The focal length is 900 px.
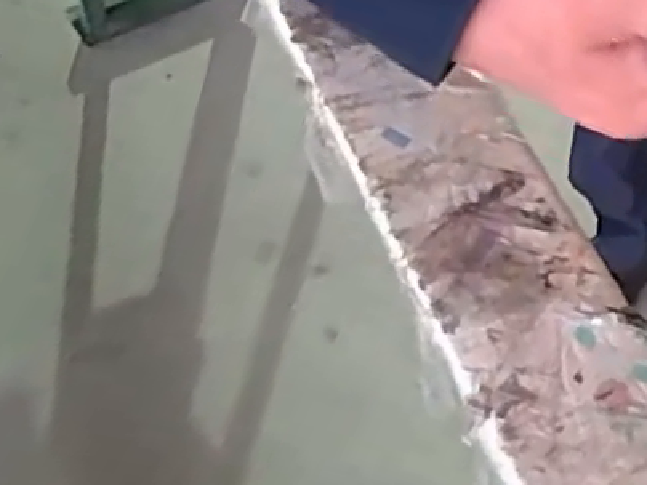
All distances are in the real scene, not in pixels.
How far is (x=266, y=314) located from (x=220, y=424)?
143mm

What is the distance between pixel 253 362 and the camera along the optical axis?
1186 millimetres

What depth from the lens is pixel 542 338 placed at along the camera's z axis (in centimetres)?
29.2

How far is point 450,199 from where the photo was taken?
0.322 meters

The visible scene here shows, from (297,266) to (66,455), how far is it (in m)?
0.341

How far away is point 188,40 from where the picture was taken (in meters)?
1.466

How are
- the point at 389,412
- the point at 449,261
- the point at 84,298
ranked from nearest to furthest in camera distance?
1. the point at 449,261
2. the point at 389,412
3. the point at 84,298

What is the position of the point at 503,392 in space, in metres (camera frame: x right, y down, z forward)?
(0.058, 0.048, 0.287)

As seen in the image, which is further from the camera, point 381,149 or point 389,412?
point 389,412

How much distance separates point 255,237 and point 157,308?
149 millimetres

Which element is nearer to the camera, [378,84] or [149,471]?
[378,84]

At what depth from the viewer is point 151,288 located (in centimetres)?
127.2

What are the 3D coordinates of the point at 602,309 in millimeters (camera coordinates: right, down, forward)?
(93, 23, 291)

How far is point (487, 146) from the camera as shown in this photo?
328mm

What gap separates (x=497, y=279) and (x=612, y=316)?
41mm

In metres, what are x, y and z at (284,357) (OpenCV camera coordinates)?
(-0.039, 0.142, 1.176)

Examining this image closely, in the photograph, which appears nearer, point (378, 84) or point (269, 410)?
point (378, 84)

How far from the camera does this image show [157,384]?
3.918 feet

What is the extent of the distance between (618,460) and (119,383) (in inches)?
39.25

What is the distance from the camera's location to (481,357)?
0.295 meters

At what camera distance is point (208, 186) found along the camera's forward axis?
133.2 cm

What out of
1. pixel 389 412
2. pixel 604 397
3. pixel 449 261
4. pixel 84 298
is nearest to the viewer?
pixel 604 397

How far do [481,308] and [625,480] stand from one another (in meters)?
0.072
